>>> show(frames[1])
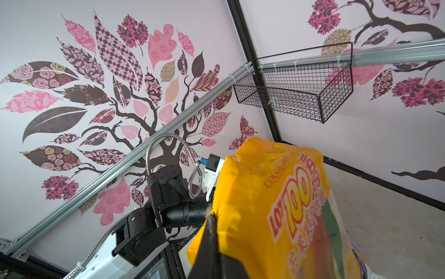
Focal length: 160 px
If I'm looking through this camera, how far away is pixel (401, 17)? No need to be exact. Around 34 centimetres.
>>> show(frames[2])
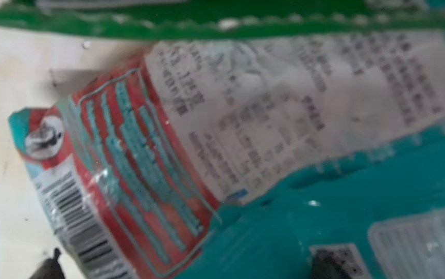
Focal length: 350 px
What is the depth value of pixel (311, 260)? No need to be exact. It's 9 centimetres away.
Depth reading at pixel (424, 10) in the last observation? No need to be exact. Depth: 6 centimetres.
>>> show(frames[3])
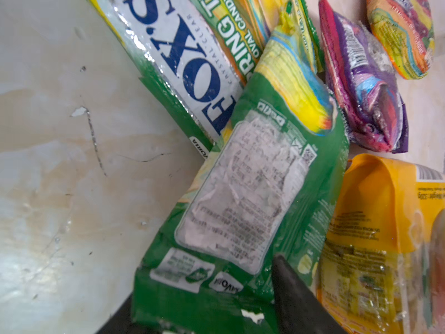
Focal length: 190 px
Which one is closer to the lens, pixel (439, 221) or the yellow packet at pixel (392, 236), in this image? Closer: the yellow packet at pixel (392, 236)
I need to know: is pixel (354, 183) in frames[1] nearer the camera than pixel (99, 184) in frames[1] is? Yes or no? No.
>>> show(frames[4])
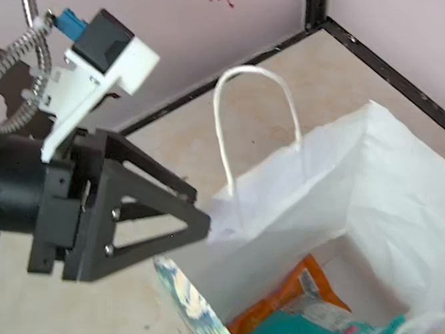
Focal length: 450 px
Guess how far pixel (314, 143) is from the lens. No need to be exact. 36 centimetres, roughly.
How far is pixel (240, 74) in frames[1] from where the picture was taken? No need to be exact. 67 centimetres from the camera.
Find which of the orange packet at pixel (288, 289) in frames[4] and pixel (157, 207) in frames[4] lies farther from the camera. The more distant is the orange packet at pixel (288, 289) in frames[4].
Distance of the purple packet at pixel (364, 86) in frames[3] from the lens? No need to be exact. The depth is 14 centimetres.
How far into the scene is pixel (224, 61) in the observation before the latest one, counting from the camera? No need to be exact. It's 10 centimetres away.
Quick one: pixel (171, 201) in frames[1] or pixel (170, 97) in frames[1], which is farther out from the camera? Pixel (170, 97) in frames[1] sits farther back.
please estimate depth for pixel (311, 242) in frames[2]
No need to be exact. About 9 centimetres.
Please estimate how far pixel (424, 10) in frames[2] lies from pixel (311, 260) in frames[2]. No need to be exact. ~6 centimetres
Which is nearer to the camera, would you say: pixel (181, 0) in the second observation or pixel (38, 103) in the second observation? Pixel (181, 0) in the second observation sits closer.
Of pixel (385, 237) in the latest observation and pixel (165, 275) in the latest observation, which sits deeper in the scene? My answer is pixel (385, 237) in the latest observation.
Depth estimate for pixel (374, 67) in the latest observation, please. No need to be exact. About 75 centimetres from the camera.
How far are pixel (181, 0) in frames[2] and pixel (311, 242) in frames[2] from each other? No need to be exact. ~6 centimetres
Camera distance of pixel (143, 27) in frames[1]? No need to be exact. Pixel (143, 27) in frames[1] sits about 48 centimetres away.
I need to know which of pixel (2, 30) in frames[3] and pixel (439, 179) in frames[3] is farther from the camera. Pixel (439, 179) in frames[3].
